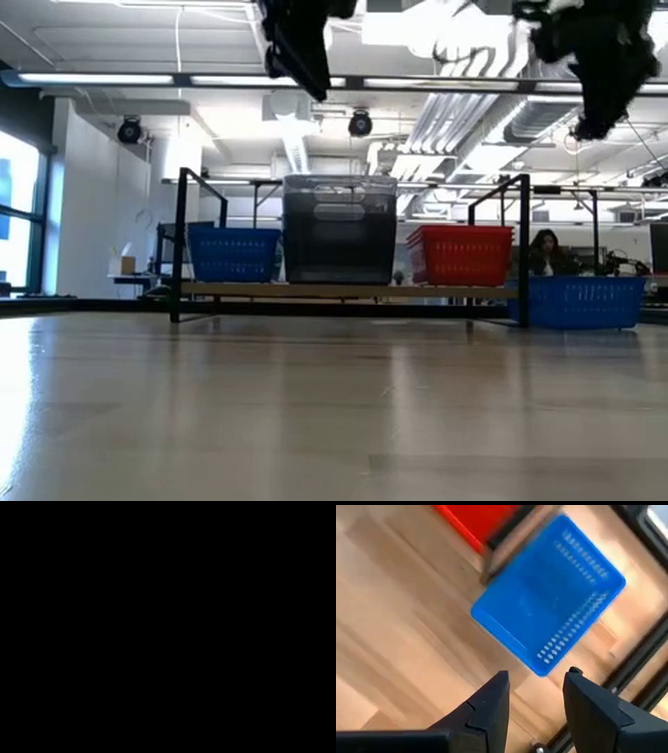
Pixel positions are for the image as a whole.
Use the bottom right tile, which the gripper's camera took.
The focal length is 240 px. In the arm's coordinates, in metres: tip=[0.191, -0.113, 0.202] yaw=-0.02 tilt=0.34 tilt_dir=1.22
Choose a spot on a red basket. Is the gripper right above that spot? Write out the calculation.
Red basket: pixel (474, 520)
Going straight down, the gripper lands at: (504, 647)
Error right in the image ~ -0.040 m
Error up in the image ~ 0.165 m
Image right, in the arm's axes = (cos(yaw), sin(yaw)) = (cos(-0.02), sin(-0.02)) = (1.000, -0.020)
Image up, in the arm's axes = (-sin(yaw), cos(yaw)) = (0.020, 1.000)
Move = error right * image right + error up * image up = -0.040 * (1.000, -0.020) + 0.165 * (0.020, 1.000) = (-0.037, 0.166) m
New position = tip + move = (0.191, -0.113) + (-0.037, 0.166) = (0.154, 0.053) m
Length of the move = sqrt((-0.037)**2 + 0.166**2) = 0.170 m
Lined up (within 0.02 m)? 0.170 >= 0.02, so no
